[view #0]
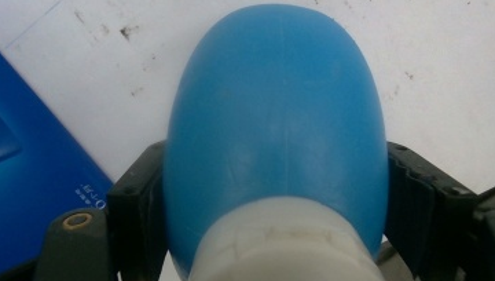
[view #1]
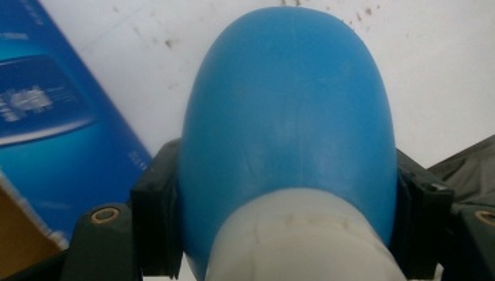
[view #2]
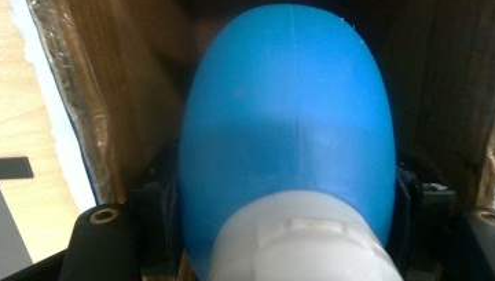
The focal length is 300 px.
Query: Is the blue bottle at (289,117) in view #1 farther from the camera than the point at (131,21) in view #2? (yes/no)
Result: no
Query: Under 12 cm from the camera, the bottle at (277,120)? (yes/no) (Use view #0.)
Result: yes
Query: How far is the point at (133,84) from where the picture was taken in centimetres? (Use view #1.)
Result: 30.3
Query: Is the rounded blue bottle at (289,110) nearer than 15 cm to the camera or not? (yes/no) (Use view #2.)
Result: yes
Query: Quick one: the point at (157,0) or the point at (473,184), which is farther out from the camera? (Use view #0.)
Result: point at (473,184)
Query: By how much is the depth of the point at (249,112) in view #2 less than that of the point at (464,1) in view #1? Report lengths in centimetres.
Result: 21.0
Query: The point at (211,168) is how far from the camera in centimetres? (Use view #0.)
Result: 7.7
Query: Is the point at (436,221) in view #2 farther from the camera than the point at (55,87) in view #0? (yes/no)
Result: no
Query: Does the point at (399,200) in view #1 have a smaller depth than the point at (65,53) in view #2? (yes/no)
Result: no
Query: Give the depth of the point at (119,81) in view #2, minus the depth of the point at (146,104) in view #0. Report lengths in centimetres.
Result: -13.7
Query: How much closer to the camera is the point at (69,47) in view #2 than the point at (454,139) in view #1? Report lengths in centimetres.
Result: 26.3
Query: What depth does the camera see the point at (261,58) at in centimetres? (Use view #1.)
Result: 7.9
